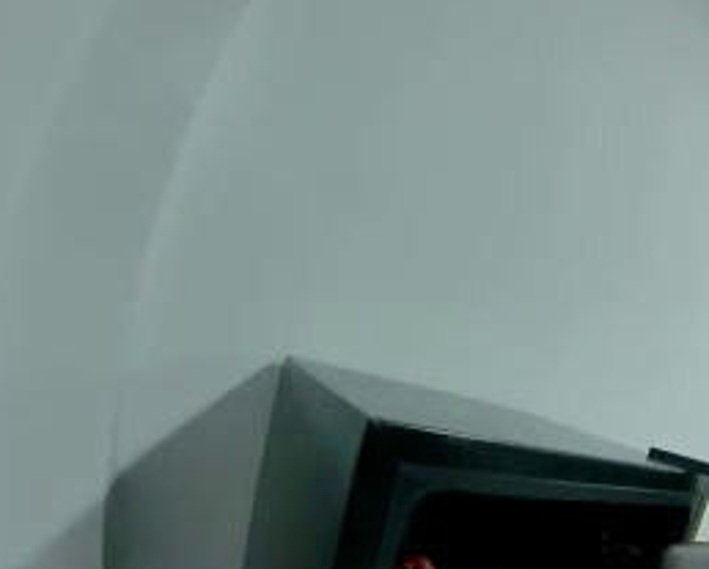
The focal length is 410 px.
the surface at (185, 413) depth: 19.4 inches.
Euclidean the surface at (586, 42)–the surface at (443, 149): 16.4 inches.
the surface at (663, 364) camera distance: 28.1 inches.
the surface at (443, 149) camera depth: 23.6 inches.
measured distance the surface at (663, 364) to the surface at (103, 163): 39.3 inches.
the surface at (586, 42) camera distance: 27.2 inches.
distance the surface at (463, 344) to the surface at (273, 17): 20.6 inches.
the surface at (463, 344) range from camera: 23.4 inches.
